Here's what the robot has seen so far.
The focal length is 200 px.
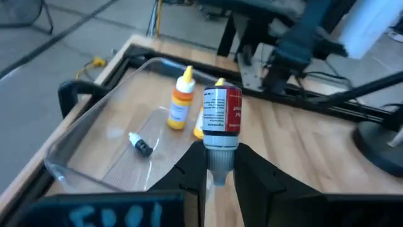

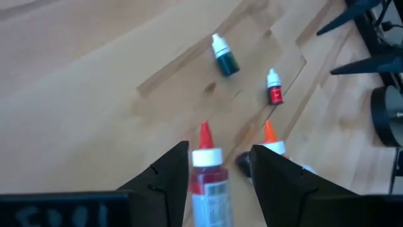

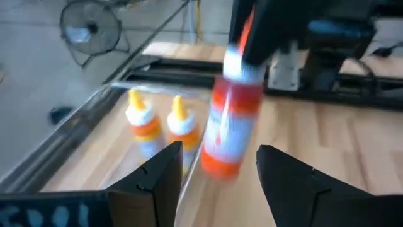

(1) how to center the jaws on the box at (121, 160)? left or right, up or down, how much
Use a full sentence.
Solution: The horizontal and vertical correction to target the box at (121, 160) is 4.8 inches to the left and 3.8 inches down.
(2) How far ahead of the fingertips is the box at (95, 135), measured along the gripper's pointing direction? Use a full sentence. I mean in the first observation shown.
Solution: Depth-wise, along the approach, the box at (95, 135) lies in front of the fingers by 7.4 inches.
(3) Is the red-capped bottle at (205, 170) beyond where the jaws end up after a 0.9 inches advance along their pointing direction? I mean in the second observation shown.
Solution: yes
